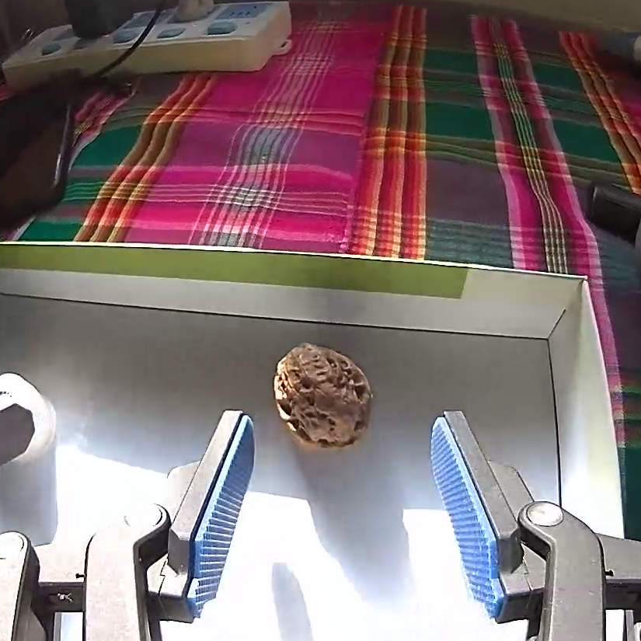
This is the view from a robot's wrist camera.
Width across the brown walnut seen at (322, 404), please.
2.7 cm.

What is the distance between the camera and the bottle seen at (43, 435)?
13.7 cm.

